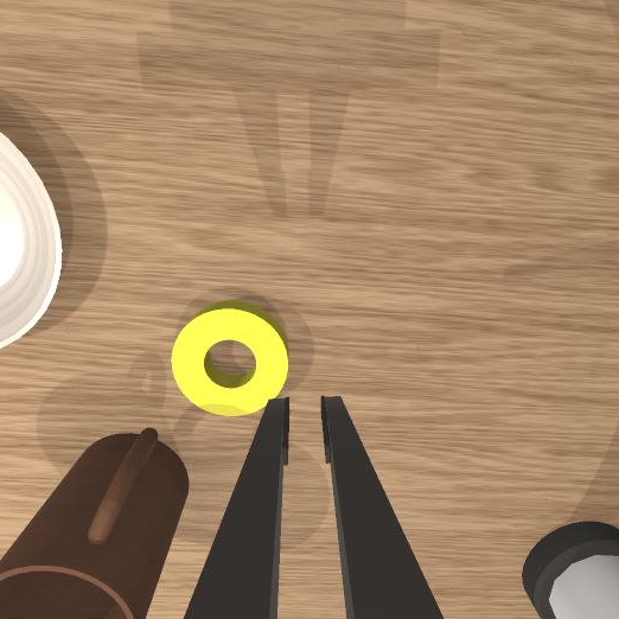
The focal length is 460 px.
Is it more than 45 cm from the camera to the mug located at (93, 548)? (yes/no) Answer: no
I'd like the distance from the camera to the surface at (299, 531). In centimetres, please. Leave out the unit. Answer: 34.1
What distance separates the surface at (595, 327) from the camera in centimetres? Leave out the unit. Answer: 30.2
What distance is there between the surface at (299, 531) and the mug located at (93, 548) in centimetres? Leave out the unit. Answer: 16.1
